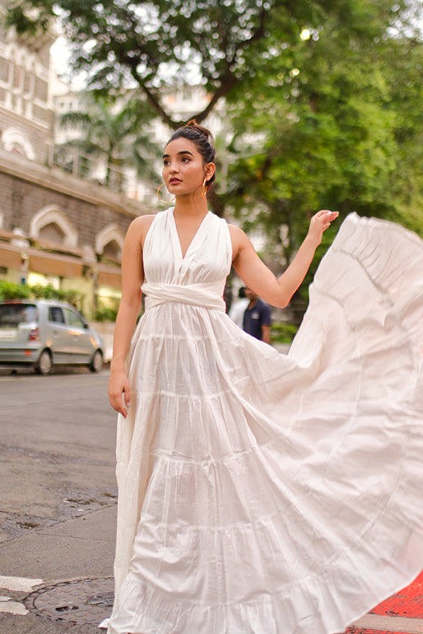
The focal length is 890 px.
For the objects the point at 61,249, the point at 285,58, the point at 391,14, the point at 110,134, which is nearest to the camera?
the point at 391,14

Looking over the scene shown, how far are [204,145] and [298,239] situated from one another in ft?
99.1

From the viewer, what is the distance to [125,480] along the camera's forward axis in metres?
3.19

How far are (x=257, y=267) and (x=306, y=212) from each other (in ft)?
95.0

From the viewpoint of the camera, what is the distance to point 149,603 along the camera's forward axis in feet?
10.0

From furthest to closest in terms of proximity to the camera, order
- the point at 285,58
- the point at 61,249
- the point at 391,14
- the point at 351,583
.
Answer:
1. the point at 61,249
2. the point at 285,58
3. the point at 391,14
4. the point at 351,583

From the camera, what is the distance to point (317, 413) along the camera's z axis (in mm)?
3130

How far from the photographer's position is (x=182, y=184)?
3.32 m

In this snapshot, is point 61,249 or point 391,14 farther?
point 61,249

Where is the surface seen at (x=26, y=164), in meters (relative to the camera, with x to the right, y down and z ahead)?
(-5.71, -4.71, 27.36)

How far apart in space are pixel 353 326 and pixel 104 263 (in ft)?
99.0

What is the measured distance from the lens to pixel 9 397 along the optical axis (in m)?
13.0

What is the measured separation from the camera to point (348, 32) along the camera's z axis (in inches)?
898

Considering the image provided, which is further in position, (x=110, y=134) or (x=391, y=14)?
(x=110, y=134)

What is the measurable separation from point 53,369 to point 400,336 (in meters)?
18.5

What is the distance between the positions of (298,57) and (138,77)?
4746mm

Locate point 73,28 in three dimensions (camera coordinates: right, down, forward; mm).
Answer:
(-3740, -7786, 23862)

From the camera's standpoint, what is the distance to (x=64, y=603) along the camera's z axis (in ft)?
11.8

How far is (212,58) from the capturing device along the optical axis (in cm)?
2400

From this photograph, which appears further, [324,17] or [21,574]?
[324,17]

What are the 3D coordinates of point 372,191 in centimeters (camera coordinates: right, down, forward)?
(556, -432, 3044)

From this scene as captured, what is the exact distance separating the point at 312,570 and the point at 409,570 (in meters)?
0.32

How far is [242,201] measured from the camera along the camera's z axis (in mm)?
27332
